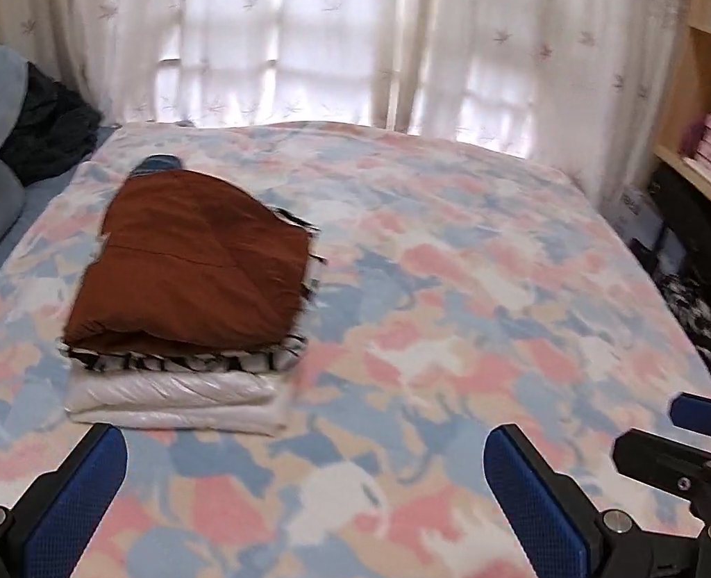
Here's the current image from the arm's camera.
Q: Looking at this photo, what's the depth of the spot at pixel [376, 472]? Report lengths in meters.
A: 0.483 meters
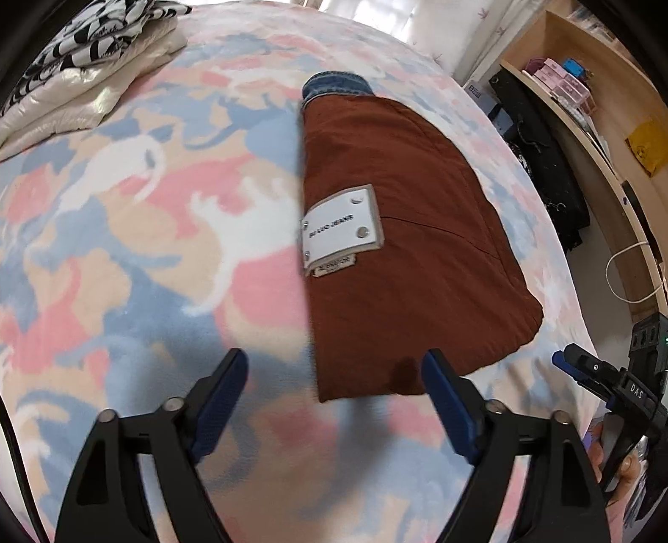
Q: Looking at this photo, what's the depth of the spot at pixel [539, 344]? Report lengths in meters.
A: 0.269 meters
